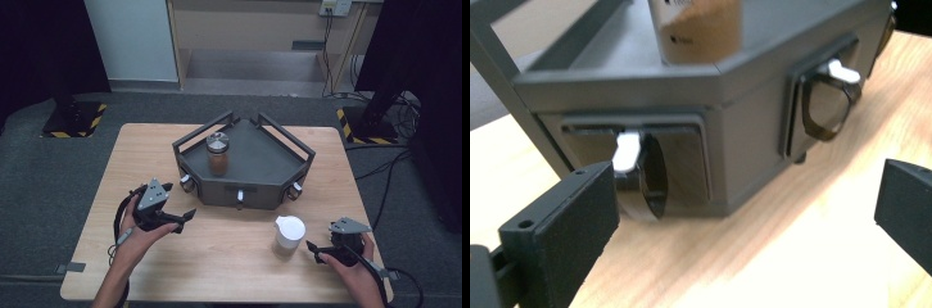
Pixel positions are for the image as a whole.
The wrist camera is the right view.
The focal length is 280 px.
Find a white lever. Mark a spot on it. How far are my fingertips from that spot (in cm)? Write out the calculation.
Where the fingertips would meet: pixel (740, 173), depth ≈ 11.4 cm
White lever: pixel (626, 151), depth ≈ 11.9 cm
Forward = object depth - fingertip depth = 11.9 - 11.4 = 0.5 cm
Right of the fingertips ≈ -4.8 cm
Down from the fingertips ≈ -0.9 cm
Total distance = √(forward² + right² + down²) = √(0.5² + (-4.8)² + (-0.9)²) = 4.9 cm
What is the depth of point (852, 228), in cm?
17.6
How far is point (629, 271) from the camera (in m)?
0.167
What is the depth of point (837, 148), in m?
0.228
